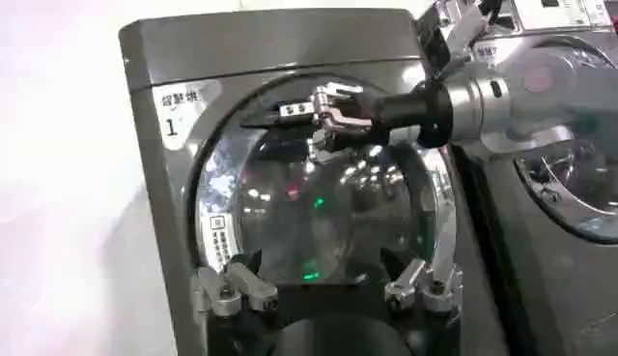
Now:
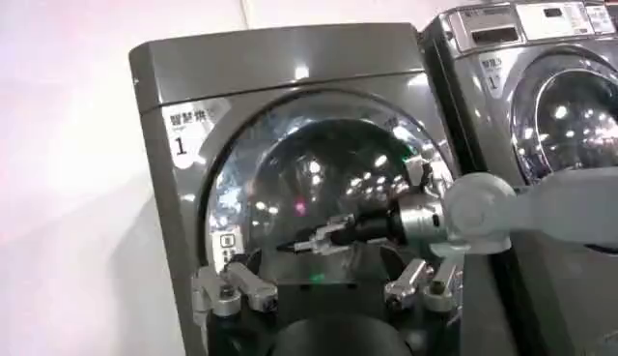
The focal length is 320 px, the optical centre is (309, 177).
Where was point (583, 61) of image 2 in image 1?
[580, 53]
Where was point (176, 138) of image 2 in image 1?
[166, 119]
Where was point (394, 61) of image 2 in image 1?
[390, 47]
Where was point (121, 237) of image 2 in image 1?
[112, 224]
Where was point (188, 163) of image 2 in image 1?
[179, 144]
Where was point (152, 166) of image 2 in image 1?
[141, 148]
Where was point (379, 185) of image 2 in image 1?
[373, 175]
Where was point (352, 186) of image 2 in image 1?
[346, 174]
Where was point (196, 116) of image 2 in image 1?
[187, 97]
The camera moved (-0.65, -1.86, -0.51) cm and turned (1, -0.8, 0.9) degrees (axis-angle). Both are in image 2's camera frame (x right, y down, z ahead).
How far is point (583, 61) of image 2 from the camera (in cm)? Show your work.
Match in image 1: (580, 53)
Lens distortion: small
With the camera's turn undone = (580, 53) rotated by (-1, 0.8, -0.9) degrees = (584, 54)
Disparity in y = 54 - 61 = -7 px, too small to triangulate
Depth ≈ 89.8 cm
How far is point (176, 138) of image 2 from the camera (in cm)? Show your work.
Match in image 1: (166, 119)
Lens distortion: small
With the camera's turn undone = (166, 119) rotated by (-1, 0.8, -0.9) degrees = (171, 127)
Disparity in y = 127 - 138 = -11 px
Pixels from centre = 127 - 177 = -50 px
Depth = (focal length * move down - pixels from centre * move ahead) / disparity = (320 * (-1.86) - (-50) * (-0.51)) / (-11) = (-595.2 - 25.5) / (-11) = -620.7 / (-11) = 56.4 cm
